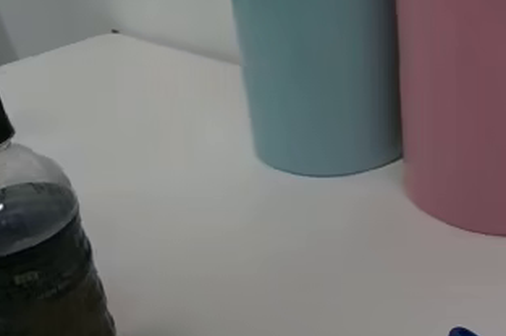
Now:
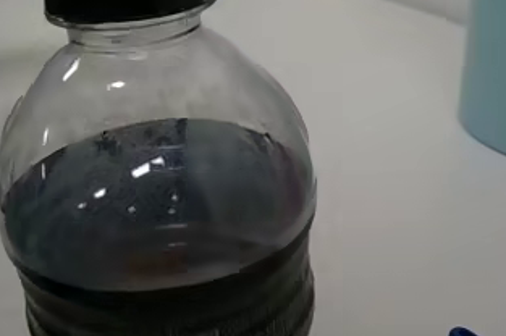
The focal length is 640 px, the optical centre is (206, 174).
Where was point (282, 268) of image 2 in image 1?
[61, 240]
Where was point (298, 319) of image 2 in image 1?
[79, 266]
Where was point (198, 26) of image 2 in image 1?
[9, 144]
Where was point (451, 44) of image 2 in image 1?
hidden
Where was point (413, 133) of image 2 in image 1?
[220, 164]
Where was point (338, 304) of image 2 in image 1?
[157, 280]
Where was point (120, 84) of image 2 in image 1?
out of view
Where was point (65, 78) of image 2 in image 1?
out of view
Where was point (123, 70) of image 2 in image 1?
out of view
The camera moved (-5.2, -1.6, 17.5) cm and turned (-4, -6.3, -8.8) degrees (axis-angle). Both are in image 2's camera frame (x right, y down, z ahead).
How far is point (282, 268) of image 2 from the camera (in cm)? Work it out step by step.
Same point in image 1: (61, 240)
Lens distortion: small
Corrected for the turn = (61, 240) rotated by (4, 6.3, 8.8) degrees = (129, 177)
Disparity in x = 129 - 282 = -153 px
Pixels from centre = 129 - 206 = -77 px
Depth = (focal length * move right - pixels from centre * move ahead) / disparity = (640 * (-5.2) - (-77) * 17.5) / (-153) = (-3328 - (-1347.5)) / (-153) = -1980.5 / (-153) = 12.9 cm
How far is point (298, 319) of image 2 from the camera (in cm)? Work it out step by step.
Same point in image 1: (79, 266)
Lens distortion: small
Corrected for the turn = (79, 266) rotated by (4, 6.3, 8.8) degrees = (142, 205)
Disparity in x = 142 - 298 = -156 px
Pixels from centre = 142 - 206 = -64 px
Depth = (focal length * move right - pixels from centre * move ahead) / disparity = (640 * (-5.2) - (-64) * 17.5) / (-156) = (-3328 - (-1120)) / (-156) = -2208 / (-156) = 14.2 cm
